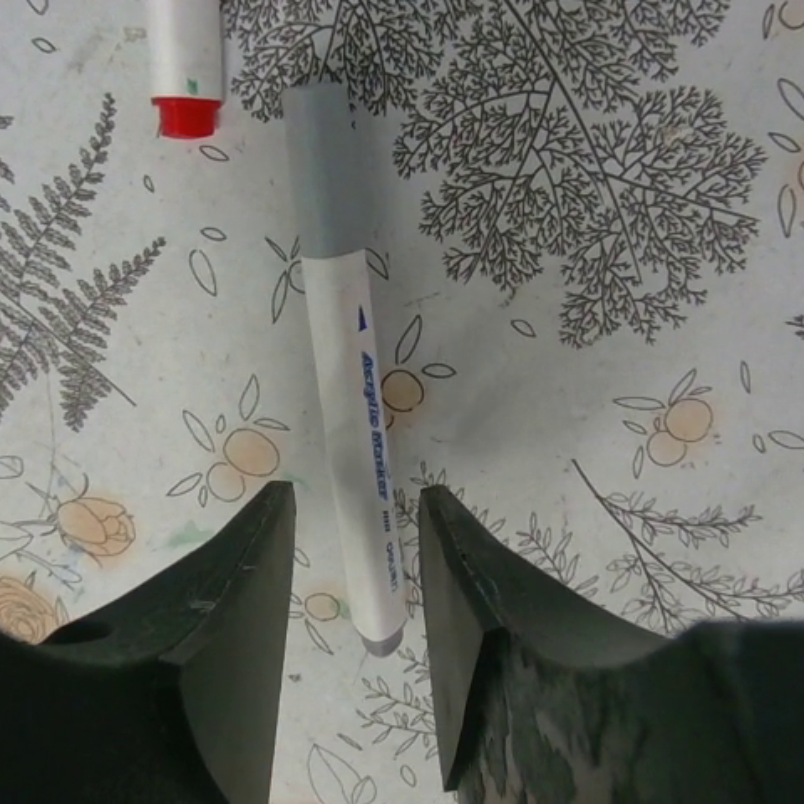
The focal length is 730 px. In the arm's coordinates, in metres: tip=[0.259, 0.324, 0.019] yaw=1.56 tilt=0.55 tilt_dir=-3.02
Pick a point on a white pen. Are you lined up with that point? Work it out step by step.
White pen: pixel (354, 386)
Spot straight below the gripper: (359, 486)
Error right in the picture ≈ 0.000 m
Error up in the picture ≈ 0.023 m
Picture right, in the arm's axes = (cos(yaw), sin(yaw)) = (cos(1.56), sin(1.56)) = (0.011, 1.000)
Picture up, in the arm's axes = (-sin(yaw), cos(yaw)) = (-1.000, 0.011)
Move = error right * picture right + error up * picture up = 0.000 * (0.011, 1.000) + 0.023 * (-1.000, 0.011) = (-0.023, 0.000) m
Target = tip + move = (0.259, 0.324) + (-0.023, 0.000) = (0.236, 0.324) m
Distance to move = sqrt((-0.023)^2 + 0.000^2) = 0.023 m
Lined up (within 0.02 m)? 0.023 >= 0.02, so no
